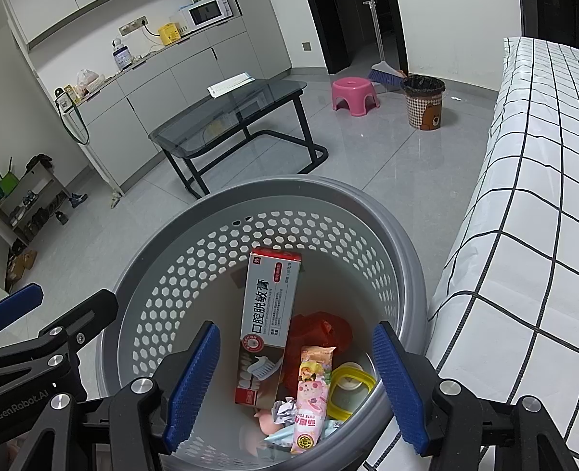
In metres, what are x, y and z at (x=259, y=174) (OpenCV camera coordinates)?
(-0.169, -0.343, 1.625)

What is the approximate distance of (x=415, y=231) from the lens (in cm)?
107.8

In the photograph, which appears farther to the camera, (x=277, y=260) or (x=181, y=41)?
(x=181, y=41)

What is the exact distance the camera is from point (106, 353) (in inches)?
7.86

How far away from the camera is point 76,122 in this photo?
1575 mm

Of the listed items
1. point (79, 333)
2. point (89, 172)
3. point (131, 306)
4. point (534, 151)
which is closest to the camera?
point (79, 333)

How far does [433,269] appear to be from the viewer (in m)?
0.948

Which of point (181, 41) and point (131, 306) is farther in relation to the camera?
point (181, 41)

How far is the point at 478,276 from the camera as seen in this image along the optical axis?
0.129 metres

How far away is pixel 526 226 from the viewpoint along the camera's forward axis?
0.449ft

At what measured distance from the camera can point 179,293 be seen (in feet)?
1.007

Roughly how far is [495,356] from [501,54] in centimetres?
228.9

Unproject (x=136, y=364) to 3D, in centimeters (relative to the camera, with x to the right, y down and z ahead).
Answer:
(-14.2, 11.6, 22.8)

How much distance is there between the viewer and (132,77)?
5.714 feet

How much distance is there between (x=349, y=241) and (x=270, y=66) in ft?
9.405

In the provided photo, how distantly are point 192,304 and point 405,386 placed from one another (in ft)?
0.948

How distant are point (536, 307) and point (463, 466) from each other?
11.0cm
